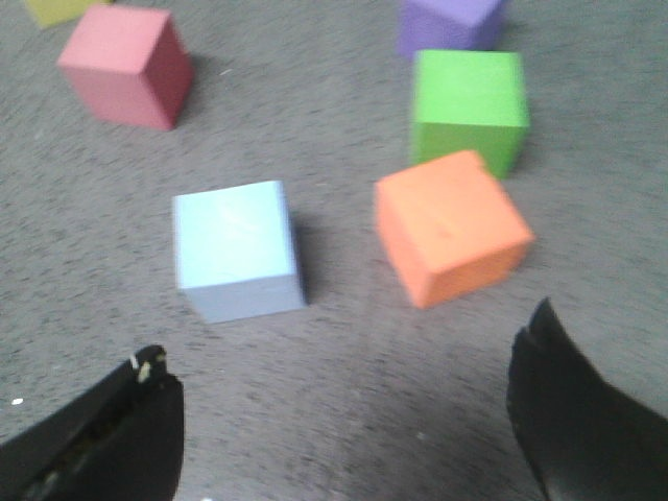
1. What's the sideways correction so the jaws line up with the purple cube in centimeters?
right 8.5
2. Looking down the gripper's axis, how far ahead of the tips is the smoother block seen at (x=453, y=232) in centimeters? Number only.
16.1
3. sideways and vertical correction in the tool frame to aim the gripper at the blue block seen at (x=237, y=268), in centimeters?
left 5.3 and down 4.0
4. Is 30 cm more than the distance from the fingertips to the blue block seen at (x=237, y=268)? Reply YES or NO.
YES.
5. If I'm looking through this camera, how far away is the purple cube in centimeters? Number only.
34.8
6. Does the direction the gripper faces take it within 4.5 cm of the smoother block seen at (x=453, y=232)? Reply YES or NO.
NO.
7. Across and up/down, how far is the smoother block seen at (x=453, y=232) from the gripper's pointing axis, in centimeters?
right 6.2 and down 2.3
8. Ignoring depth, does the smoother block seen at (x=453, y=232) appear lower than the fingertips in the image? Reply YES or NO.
NO.
